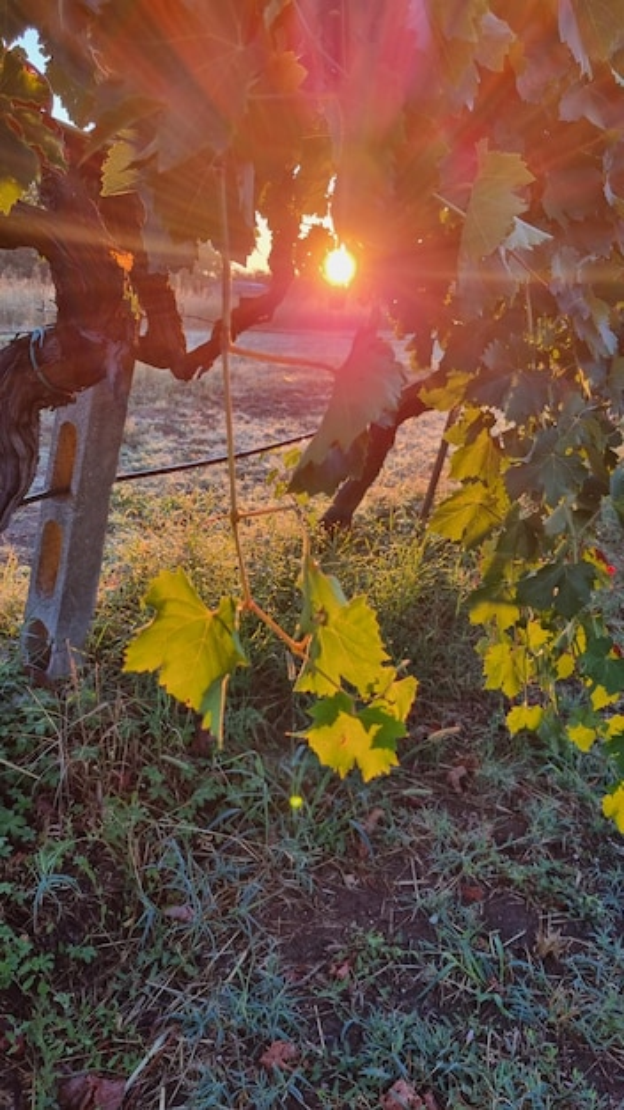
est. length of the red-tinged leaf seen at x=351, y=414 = 136 millimetres
